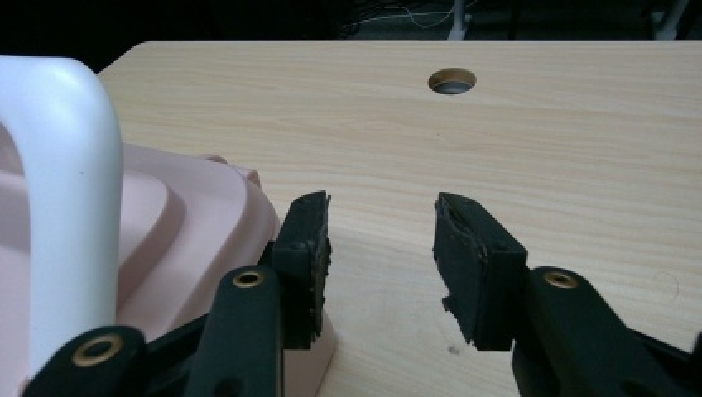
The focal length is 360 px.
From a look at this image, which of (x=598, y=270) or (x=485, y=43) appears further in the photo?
(x=485, y=43)

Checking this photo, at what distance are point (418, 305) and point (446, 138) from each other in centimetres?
16.3

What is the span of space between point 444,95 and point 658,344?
1.115ft

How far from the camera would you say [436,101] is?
0.367 m

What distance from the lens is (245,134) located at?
15.39 inches

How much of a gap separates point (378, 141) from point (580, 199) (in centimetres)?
17.3

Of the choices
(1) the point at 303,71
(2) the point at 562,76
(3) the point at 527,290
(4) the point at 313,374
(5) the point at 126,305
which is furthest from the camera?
(1) the point at 303,71

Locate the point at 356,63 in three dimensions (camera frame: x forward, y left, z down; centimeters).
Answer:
(44.2, -0.8, -16.5)

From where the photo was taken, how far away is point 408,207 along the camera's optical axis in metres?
0.289

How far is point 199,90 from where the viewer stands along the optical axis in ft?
1.553

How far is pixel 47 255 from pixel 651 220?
31.9cm

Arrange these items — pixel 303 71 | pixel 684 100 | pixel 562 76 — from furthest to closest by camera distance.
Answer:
pixel 303 71 → pixel 562 76 → pixel 684 100

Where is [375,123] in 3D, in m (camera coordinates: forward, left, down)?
(0.364, -0.025, -0.075)

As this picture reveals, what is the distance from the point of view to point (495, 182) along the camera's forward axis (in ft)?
0.946

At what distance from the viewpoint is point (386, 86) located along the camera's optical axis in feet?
1.313

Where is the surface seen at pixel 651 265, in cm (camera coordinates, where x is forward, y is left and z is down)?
(22.4, -18.9, 4.3)

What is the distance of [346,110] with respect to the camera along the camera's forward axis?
15.18 inches

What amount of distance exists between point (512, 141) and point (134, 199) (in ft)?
0.956

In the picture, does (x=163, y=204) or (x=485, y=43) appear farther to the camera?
(x=485, y=43)

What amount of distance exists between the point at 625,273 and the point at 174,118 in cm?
46.6

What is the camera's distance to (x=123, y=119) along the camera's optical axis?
46.0cm

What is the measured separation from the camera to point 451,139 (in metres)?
0.328
